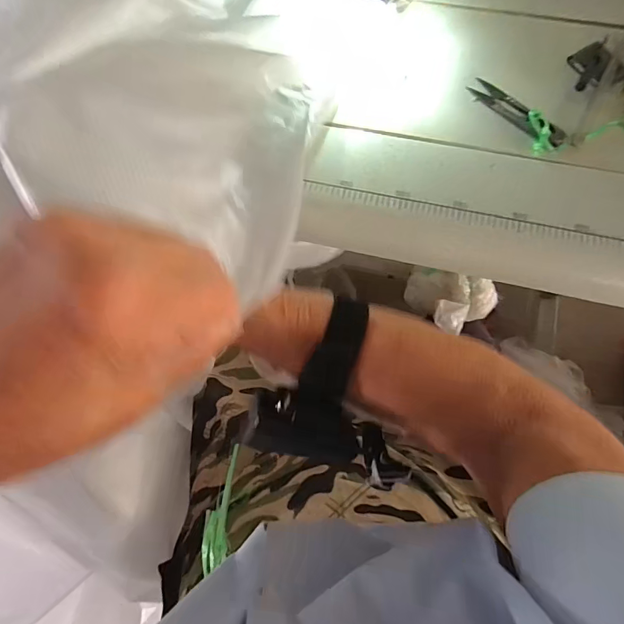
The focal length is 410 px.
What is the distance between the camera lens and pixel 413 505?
330 millimetres

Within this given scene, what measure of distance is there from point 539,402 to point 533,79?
34.4 centimetres

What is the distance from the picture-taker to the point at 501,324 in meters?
0.96

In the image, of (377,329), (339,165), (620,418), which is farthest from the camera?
(620,418)

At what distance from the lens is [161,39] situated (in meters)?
0.27

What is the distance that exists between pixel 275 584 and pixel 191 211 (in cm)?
19.6

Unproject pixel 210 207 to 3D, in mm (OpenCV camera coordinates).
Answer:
(-55, -56, 219)

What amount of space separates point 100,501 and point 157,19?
0.34 meters

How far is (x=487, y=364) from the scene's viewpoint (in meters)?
0.23

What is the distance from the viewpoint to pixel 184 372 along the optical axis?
14.6 cm

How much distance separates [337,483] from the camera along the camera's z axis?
0.34 metres

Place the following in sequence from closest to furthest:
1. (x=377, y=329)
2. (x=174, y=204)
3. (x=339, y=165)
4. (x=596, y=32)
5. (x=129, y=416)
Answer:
(x=129, y=416)
(x=174, y=204)
(x=377, y=329)
(x=339, y=165)
(x=596, y=32)

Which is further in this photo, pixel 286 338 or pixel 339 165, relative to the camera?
pixel 339 165

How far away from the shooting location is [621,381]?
84.3 centimetres

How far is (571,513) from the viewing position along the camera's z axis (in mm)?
183

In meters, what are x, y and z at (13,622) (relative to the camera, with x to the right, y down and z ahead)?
(-0.357, 0.371, 0.469)

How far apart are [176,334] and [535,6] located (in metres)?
0.82

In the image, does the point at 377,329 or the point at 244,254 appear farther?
the point at 377,329

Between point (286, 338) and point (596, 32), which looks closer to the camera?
point (286, 338)

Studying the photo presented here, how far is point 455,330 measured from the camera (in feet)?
1.75

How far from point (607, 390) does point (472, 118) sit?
725 mm

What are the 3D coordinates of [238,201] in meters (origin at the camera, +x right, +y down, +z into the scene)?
(-0.042, -0.062, 0.232)

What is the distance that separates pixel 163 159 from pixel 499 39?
0.39 metres
